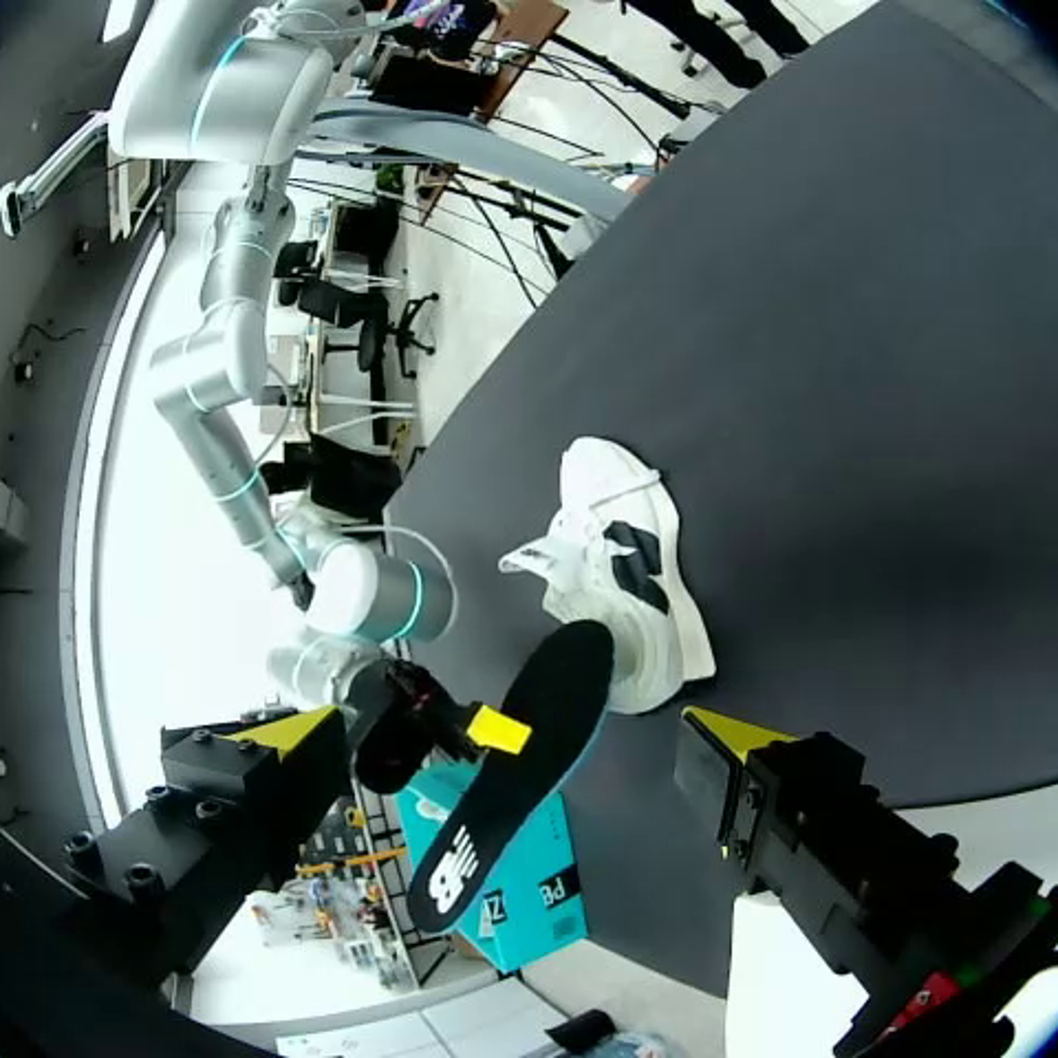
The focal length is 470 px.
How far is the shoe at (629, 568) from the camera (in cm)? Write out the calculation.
Real size ≈ 14.0 cm
Opposite edges: (564, 620), (678, 530)
Size in pixels = sqrt((678 - 564)^2 + (620 - 530)^2) = 145 px
Distance = focal length * real size / size in pixels = 470 * 14.0 / 145 = 45.4 cm
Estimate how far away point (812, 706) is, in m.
0.311
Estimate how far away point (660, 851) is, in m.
0.446
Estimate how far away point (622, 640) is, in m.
0.391
